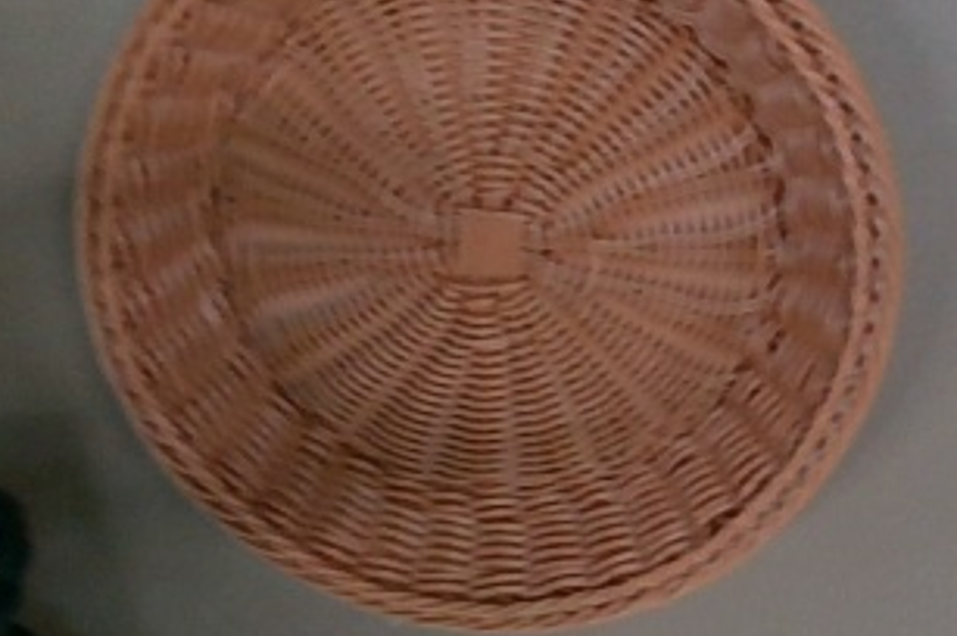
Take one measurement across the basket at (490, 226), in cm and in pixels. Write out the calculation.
True size ≈ 28.7 cm
Edge pixels: (122, 50), (861, 419)
Apparent size = √((861 − 122)² + (419 − 50)²) = 826 px
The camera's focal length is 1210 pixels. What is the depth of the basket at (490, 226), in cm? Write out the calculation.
Depth = focal length × true size ÷ apparent size = 1210 × 28.7 ÷ 826 = 42.0 cm
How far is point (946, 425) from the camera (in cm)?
49.6
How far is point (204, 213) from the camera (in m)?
0.462
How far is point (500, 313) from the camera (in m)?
0.479
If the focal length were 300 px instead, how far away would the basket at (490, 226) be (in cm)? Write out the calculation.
Depth = focal length × true size ÷ apparent size = 300 × 28.7 ÷ 826 = 10.4 cm
